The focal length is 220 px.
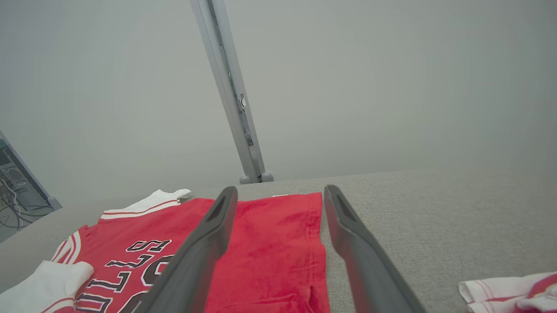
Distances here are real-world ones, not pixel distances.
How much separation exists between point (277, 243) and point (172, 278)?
195 millimetres

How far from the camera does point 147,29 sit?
1.949 feet

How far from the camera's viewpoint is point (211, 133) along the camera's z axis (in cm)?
70.0

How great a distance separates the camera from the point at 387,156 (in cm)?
64.2

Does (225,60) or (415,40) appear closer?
(415,40)

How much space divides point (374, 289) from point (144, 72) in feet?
2.553

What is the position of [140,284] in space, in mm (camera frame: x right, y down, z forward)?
(-161, 149, 235)

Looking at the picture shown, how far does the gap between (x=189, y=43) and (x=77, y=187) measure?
834 millimetres

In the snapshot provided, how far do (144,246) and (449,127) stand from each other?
73.5 cm

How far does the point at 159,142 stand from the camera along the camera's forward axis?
2.436 feet

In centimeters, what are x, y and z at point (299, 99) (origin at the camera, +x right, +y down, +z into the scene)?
(5.9, -15.9, 61.8)

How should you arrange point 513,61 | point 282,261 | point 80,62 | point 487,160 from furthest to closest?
point 80,62 → point 487,160 → point 513,61 → point 282,261

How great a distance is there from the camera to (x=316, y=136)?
656 millimetres

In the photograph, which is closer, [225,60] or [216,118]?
[225,60]

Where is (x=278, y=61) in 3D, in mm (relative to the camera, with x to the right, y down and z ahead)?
(-1, -249, 586)

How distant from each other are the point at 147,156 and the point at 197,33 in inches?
17.99

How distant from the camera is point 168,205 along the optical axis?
1.227 ft

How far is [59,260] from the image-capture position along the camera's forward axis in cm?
30.3

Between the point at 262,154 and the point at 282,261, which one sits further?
the point at 262,154

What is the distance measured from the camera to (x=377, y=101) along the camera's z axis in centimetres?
58.4

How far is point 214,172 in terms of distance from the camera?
76.6 centimetres

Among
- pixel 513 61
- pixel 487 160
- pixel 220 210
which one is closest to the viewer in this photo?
pixel 220 210

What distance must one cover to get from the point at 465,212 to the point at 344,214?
0.277 meters
